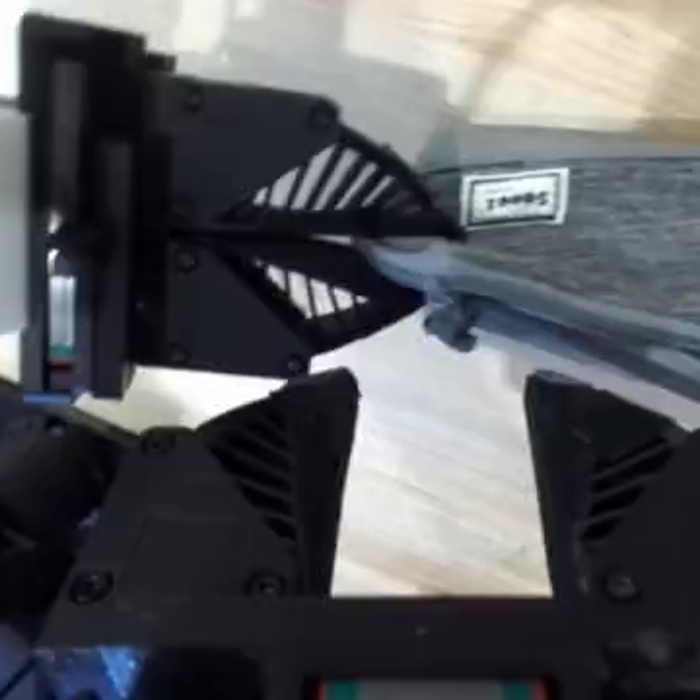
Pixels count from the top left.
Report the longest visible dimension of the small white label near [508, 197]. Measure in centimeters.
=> 3.6 centimeters
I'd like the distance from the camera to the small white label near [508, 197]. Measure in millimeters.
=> 242 millimeters
